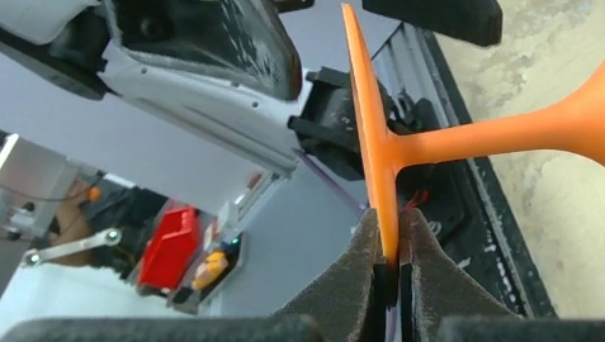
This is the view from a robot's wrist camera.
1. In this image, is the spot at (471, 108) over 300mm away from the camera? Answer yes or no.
yes
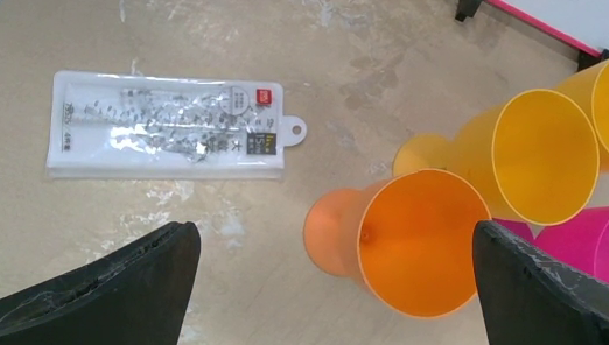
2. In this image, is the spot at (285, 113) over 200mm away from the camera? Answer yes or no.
yes
